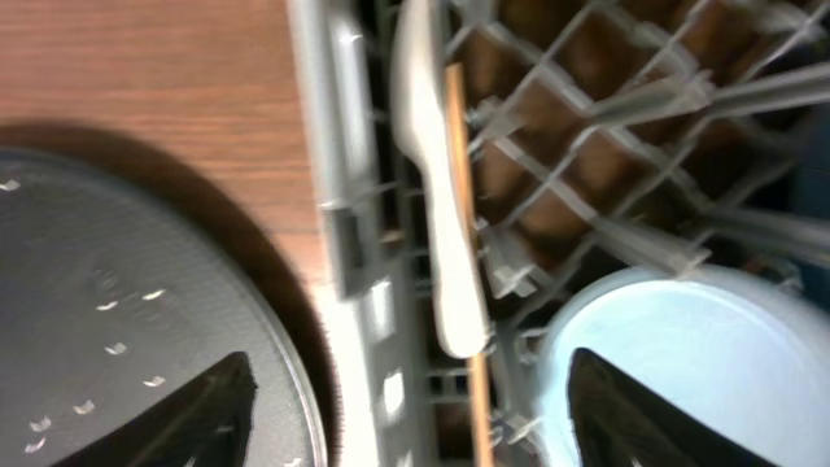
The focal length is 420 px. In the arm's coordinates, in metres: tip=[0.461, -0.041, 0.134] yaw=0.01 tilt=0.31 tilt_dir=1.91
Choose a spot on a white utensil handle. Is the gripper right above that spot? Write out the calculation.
White utensil handle: pixel (457, 293)
Spot straight below the gripper: (435, 272)
Gap right in the picture ≈ 0.011 m
Gap up in the picture ≈ -0.010 m
Picture right, in the arm's axes = (cos(yaw), sin(yaw)) = (cos(0.01), sin(0.01)) = (1.000, 0.010)
Picture up, in the arm's axes = (-sin(yaw), cos(yaw)) = (-0.010, 1.000)
Move = gap right × picture right + gap up × picture up = 0.011 × (1.000, 0.010) + (-0.010) × (-0.010, 1.000) = (0.011, -0.010) m
Target = tip + move = (0.461, -0.041) + (0.011, -0.010) = (0.472, -0.051) m
Distance to move = √(0.011² + (-0.010)²) = 0.015 m
Lined up (within 0.02 m)? 0.015 < 0.02, so yes
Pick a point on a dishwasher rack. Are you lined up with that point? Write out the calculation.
Dishwasher rack: pixel (681, 101)
Spot straight below the gripper: (435, 272)
Gap right in the picture ≈ 0.077 m
Gap up in the picture ≈ 0.069 m
Picture right, in the arm's axes = (cos(yaw), sin(yaw)) = (cos(0.01), sin(0.01)) = (1.000, 0.010)
Picture up, in the arm's axes = (-sin(yaw), cos(yaw)) = (-0.010, 1.000)
Move = gap right × picture right + gap up × picture up = 0.077 × (1.000, 0.010) + 0.069 × (-0.010, 1.000) = (0.076, 0.070) m
Target = tip + move = (0.461, -0.041) + (0.076, 0.070) = (0.537, 0.029) m
Distance to move = √(0.076² + 0.070²) = 0.103 m
Lined up (within 0.02 m)? 0.103 ≥ 0.02, so no
